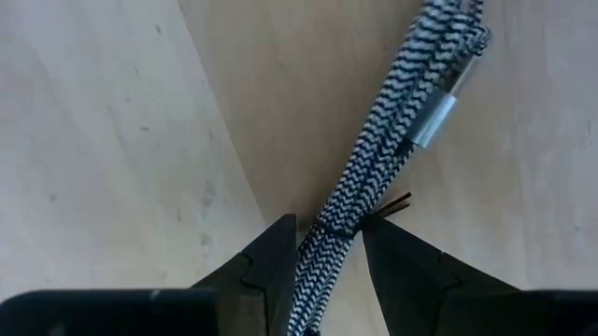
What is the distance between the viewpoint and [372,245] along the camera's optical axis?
9.5cm

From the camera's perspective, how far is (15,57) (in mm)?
87

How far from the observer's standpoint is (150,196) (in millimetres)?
101

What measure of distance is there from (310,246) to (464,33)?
0.254ft

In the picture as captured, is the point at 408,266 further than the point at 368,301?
No

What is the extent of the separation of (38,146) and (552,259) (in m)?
0.183

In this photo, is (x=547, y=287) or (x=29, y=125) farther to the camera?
(x=547, y=287)

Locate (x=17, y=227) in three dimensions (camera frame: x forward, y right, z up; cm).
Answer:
(10.3, -9.8, -1.9)

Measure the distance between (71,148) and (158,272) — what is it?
5.1 centimetres

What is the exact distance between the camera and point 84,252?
0.351 feet

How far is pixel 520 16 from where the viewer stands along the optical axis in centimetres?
8.6

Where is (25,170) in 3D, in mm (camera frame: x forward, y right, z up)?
(97, -90, 0)

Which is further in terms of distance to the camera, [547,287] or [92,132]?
[547,287]

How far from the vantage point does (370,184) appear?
3.67 inches

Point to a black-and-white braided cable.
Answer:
(397, 131)

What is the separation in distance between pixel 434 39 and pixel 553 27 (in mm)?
39

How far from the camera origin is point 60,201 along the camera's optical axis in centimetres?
10.1

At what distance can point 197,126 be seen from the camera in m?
0.094
